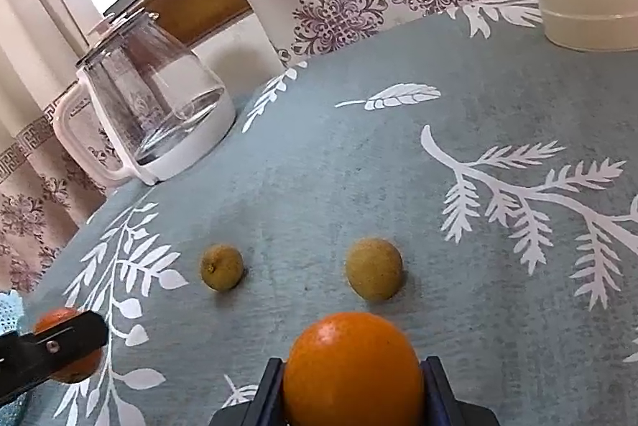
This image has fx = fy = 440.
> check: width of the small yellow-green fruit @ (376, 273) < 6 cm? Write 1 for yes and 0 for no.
1
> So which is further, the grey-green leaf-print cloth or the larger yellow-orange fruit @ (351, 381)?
The grey-green leaf-print cloth
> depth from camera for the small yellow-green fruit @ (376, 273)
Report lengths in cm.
~18.8 cm
